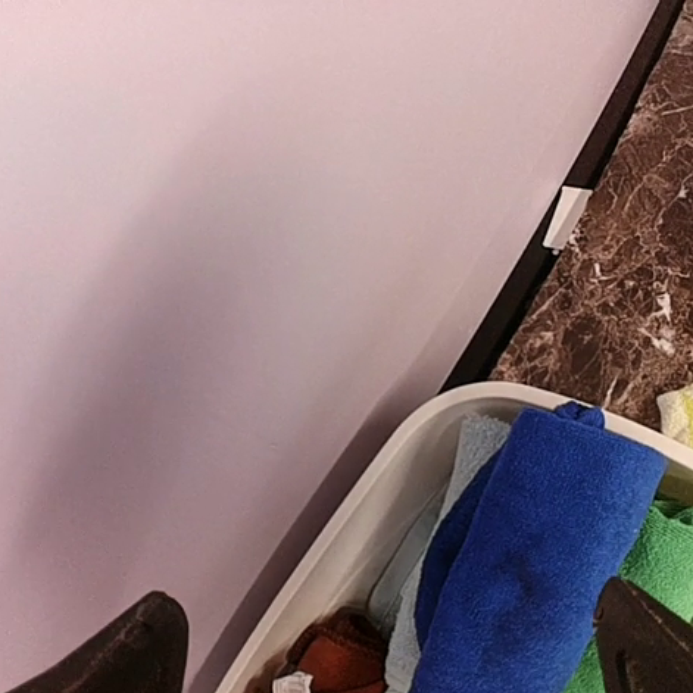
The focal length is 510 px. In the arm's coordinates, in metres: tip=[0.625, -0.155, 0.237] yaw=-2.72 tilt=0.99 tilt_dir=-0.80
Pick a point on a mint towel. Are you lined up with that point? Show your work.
Mint towel: pixel (679, 555)
Going straight down, the gripper lands at: (513, 606)
Gap right in the image ≈ 0.065 m
Gap up in the image ≈ 0.011 m
Image right, in the arm's axes = (cos(yaw), sin(yaw)) = (cos(-2.72), sin(-2.72)) = (-0.912, -0.409)
Image up, in the arm's axes = (-sin(yaw), cos(yaw)) = (0.409, -0.912)
Move = gap right × image right + gap up × image up = 0.065 × (-0.912, -0.409) + 0.011 × (0.409, -0.912) = (-0.055, -0.037) m
Goal = tip + move = (0.625, -0.155) + (-0.055, -0.037) = (0.570, -0.192) m
Distance to move = √((-0.055)² + (-0.037)²) = 0.066 m
Lined up (within 0.02 m)? 0.066 ≥ 0.02, so no
